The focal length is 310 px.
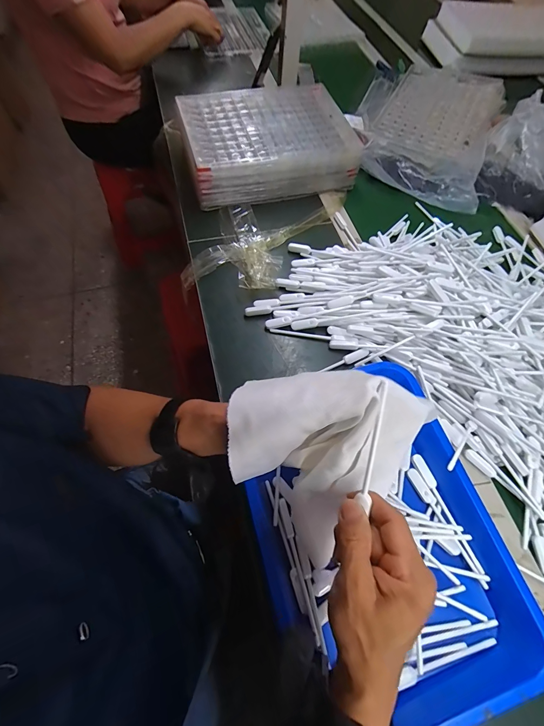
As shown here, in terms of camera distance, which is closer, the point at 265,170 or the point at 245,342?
the point at 245,342

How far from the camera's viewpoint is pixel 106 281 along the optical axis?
1342 mm

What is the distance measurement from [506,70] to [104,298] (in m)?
1.63

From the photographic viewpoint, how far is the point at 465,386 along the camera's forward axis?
1.497 feet

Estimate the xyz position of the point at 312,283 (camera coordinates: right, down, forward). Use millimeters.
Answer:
(72, -141, 558)

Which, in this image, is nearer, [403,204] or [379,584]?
[379,584]

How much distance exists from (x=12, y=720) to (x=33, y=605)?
48 millimetres

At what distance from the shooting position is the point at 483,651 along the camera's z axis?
343 millimetres

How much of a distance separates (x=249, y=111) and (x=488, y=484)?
2.730 feet

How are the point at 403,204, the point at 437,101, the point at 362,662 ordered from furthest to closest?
the point at 437,101 > the point at 403,204 > the point at 362,662

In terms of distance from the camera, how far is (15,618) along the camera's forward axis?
0.557 ft

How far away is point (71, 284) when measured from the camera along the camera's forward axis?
4.391 feet

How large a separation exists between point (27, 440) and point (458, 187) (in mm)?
881

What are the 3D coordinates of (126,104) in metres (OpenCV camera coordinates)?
(-0.453, -0.804, 0.977)

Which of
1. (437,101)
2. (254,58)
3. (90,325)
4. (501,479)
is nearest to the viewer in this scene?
(501,479)

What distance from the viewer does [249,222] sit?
2.061 ft

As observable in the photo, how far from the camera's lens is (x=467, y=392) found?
45.9cm

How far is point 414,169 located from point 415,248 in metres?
0.29

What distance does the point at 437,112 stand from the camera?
79.9cm

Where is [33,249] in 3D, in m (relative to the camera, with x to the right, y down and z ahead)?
(-0.983, -0.468, 1.295)

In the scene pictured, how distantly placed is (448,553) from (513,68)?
1437 mm

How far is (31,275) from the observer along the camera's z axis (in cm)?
126.9

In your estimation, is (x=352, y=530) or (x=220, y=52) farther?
(x=220, y=52)
